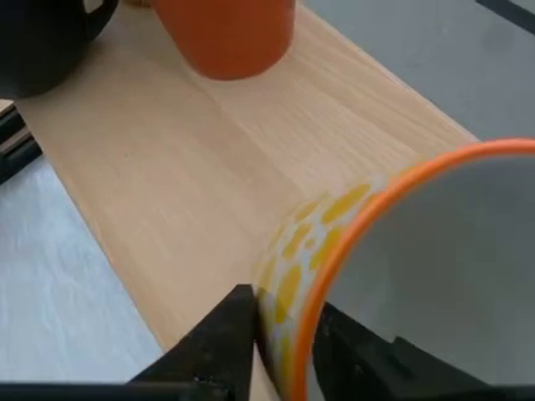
The approach depth from the fingertips to the yellow spotted mug is about 18 mm.
The left/right displacement of the yellow spotted mug relative to the tool tip is 61 mm to the right.
